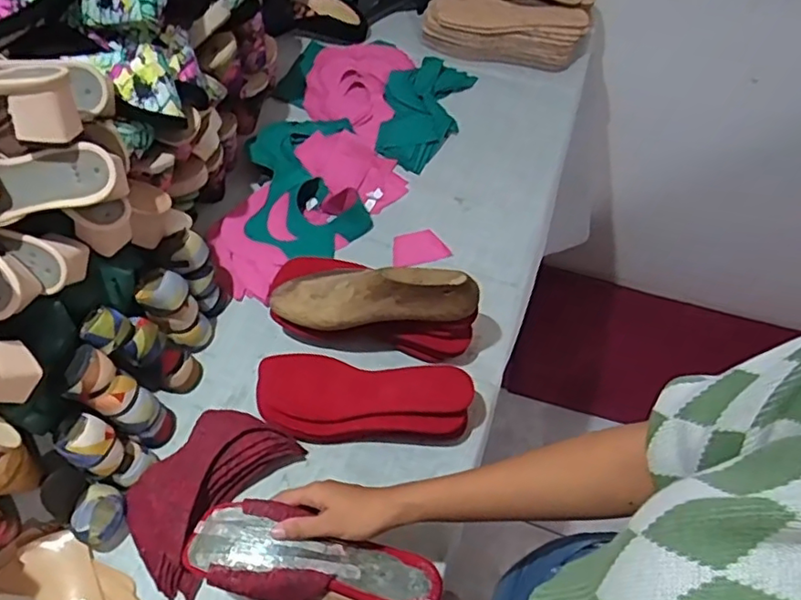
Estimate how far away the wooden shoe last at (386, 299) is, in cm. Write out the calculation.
Edges: (268, 304), (479, 290)
Real size ≈ 24.5 cm
Size in pixels = √((479 − 268)² + (304 − 290)²) = 211 px
Focal length ≈ 600 px
Distance from the camera = focal length × real size ÷ size in pixels = 600 × 24.5 ÷ 211 = 69.7 cm
